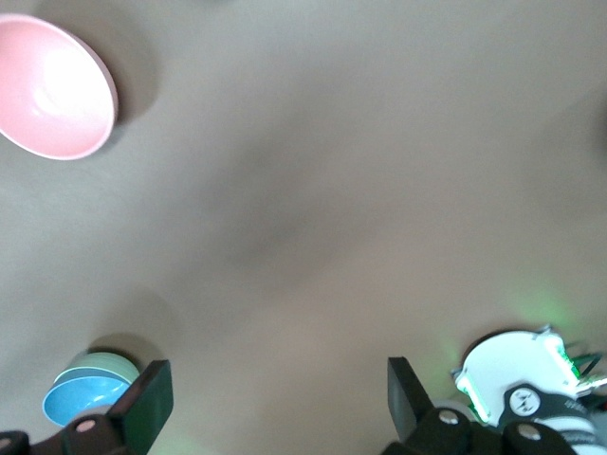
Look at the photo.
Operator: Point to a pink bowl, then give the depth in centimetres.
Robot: <52, 87>, 39.6 centimetres
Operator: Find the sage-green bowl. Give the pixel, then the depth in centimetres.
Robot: <105, 365>, 56.0 centimetres
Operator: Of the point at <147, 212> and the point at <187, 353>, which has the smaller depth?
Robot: the point at <147, 212>
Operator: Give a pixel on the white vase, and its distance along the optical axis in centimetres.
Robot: can't see any white vase
